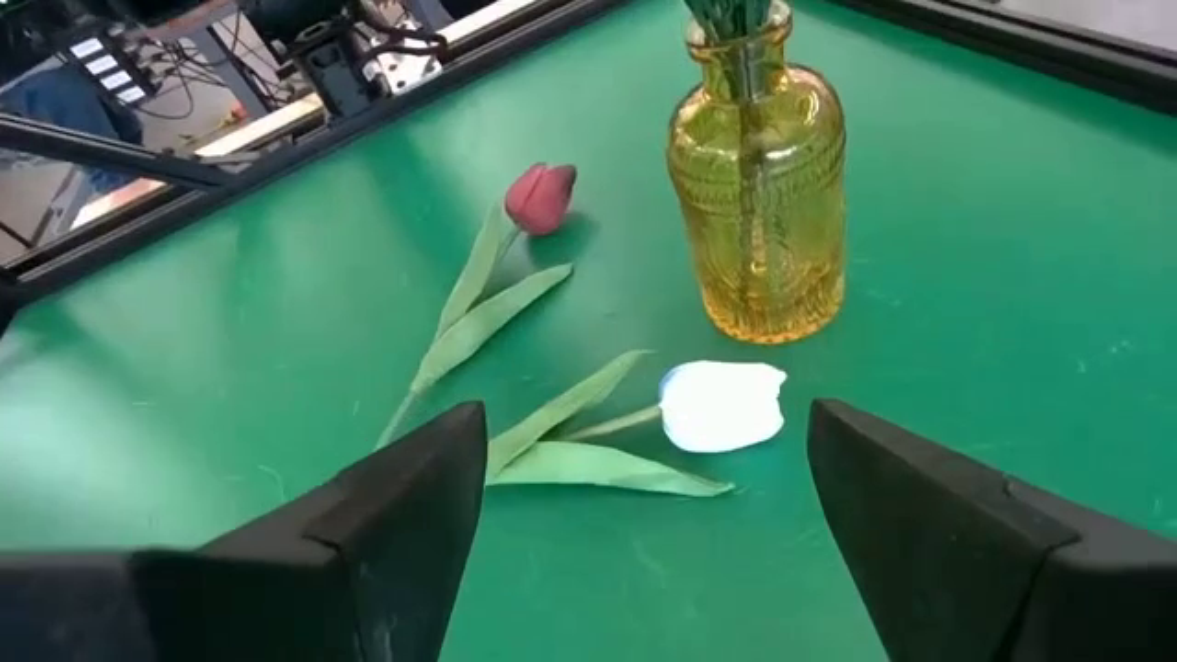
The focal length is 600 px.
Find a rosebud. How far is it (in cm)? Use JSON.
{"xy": [537, 201], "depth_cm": 33.8}
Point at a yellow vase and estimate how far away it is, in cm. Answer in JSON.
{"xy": [758, 125], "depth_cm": 19.7}
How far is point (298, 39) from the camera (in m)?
0.491
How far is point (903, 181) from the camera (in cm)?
29.5
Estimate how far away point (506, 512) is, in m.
0.245
